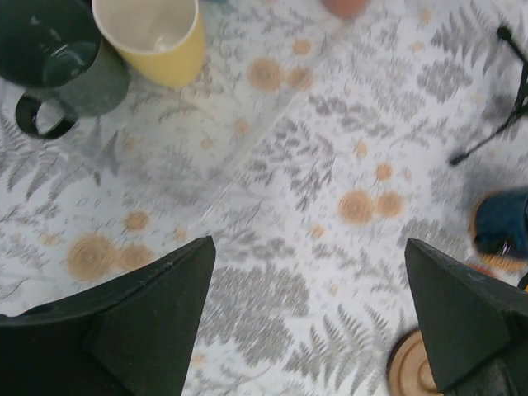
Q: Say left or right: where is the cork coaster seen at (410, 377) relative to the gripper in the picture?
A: right
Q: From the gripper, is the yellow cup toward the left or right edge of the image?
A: left
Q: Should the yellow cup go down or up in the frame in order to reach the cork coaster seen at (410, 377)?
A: down
